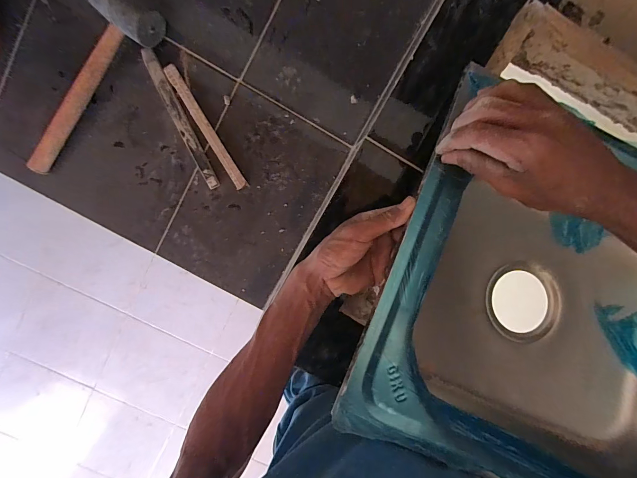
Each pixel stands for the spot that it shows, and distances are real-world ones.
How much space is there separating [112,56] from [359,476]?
56.6cm

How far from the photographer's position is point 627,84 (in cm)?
36.8

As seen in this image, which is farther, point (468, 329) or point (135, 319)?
point (135, 319)

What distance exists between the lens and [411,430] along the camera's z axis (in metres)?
0.284

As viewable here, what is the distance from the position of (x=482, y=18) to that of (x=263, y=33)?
285 mm

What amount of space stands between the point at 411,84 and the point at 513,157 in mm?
155

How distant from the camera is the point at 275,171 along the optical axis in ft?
1.537

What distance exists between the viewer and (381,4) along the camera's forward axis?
0.433 meters

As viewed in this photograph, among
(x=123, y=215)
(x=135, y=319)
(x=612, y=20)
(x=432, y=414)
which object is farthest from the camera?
(x=135, y=319)

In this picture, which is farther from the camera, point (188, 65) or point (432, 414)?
point (188, 65)

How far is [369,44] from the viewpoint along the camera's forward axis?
1.448ft

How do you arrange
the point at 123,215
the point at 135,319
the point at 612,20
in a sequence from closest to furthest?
1. the point at 612,20
2. the point at 123,215
3. the point at 135,319

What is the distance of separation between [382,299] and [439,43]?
0.289 m

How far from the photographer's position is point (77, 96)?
43.0 centimetres

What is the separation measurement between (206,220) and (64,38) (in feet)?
1.111

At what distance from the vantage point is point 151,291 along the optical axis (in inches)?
57.75

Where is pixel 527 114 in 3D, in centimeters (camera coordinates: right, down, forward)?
(16.9, -10.0, 24.7)

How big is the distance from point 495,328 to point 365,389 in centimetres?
26.7

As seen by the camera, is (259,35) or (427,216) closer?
(427,216)

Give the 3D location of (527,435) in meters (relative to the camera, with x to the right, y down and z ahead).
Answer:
(0.278, 0.260, 0.405)

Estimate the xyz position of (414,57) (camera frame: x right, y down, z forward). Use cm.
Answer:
(10.8, -20.3, 34.2)

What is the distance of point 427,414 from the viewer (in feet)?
0.966

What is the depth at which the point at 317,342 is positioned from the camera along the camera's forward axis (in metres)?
0.395
